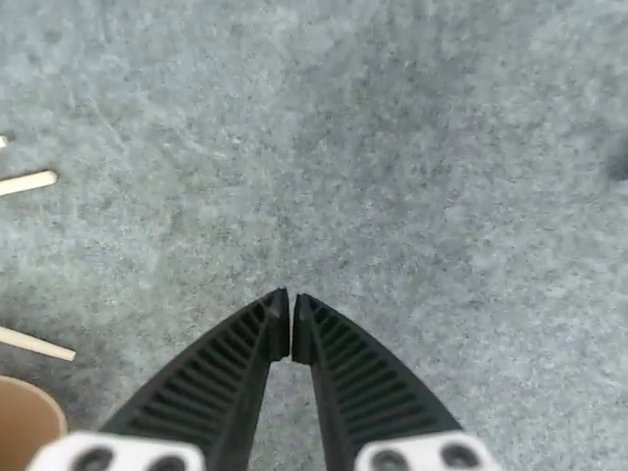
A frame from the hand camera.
Prompt: What's the additional depth of point (x=445, y=385) compared with point (x=392, y=400)? A rough figure will do. Don't use digits.
Response: one hundred fourteen millimetres

Prompt: What's the additional depth of point (x=477, y=232) compared with point (x=243, y=328)? A rough figure will do. Don't use digits.
Response: eighty millimetres

Prompt: Let me know whether point (x=372, y=30) is farther from the camera than 80 millimetres.
Response: yes

Prompt: What distance is point (x=347, y=219) from the camera at? A rough figure will do. Don't use digits.
Response: one hundred ninety-five millimetres

Prompt: Let me check the distance from point (x=445, y=385) to point (x=392, y=400). A rough figure will do. Don't use digits.
Response: one hundred twenty-six millimetres

Prompt: Kindly provide the distance between point (x=564, y=112) and point (x=347, y=219). A rough figure will do. Don't use digits.
Response: one hundred four millimetres

Prompt: Point (x=564, y=112) — depth? A rough figure will do. Don't use digits.
Response: one hundred ninety-one millimetres

